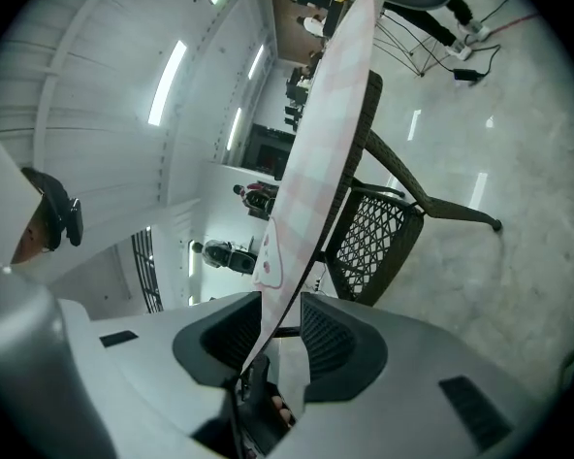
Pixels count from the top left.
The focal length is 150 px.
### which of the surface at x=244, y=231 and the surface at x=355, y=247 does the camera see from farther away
the surface at x=244, y=231

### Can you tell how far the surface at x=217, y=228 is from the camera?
3.48 metres

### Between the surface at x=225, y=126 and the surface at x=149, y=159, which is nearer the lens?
the surface at x=149, y=159

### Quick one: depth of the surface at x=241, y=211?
3.44 metres

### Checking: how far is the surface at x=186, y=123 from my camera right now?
2.03 metres

